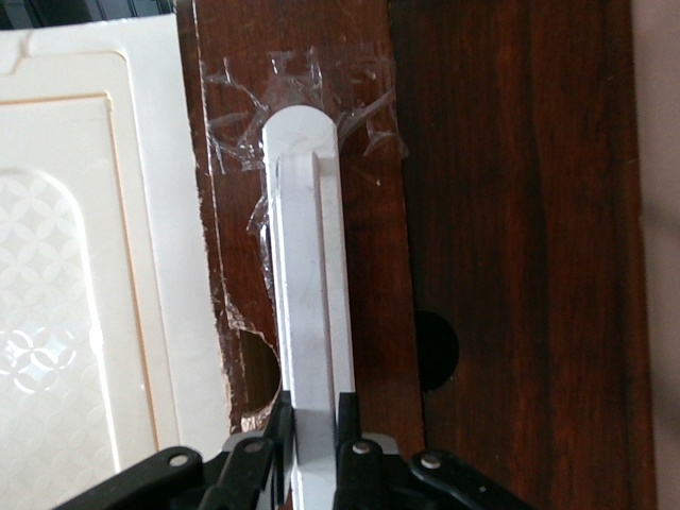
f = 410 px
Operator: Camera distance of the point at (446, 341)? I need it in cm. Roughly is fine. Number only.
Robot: 21
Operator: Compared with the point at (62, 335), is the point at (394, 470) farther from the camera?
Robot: no
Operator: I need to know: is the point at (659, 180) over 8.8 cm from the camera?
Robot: yes
